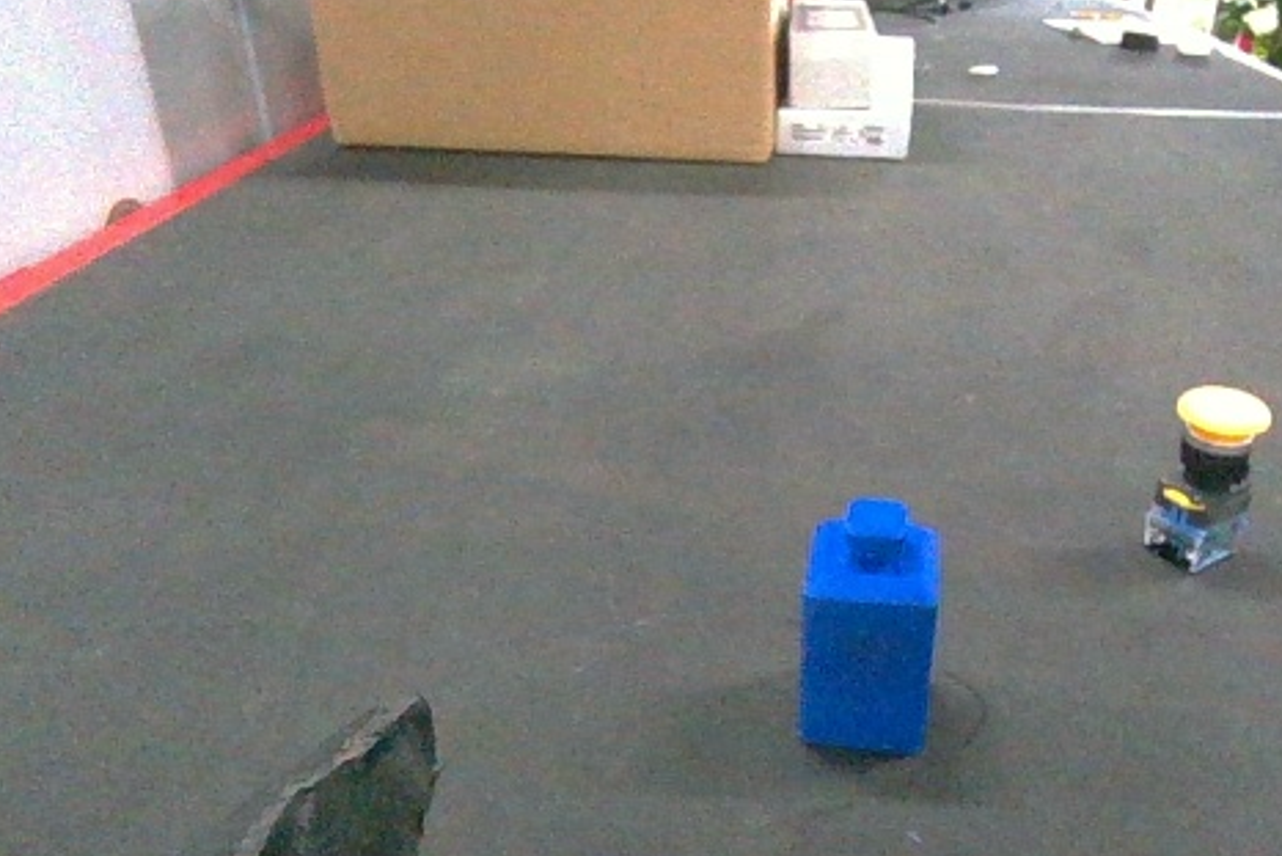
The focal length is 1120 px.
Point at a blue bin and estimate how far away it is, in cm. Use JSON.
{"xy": [870, 601], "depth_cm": 37.2}
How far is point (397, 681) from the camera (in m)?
0.439
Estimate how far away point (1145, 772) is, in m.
0.404
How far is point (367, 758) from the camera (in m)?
0.089
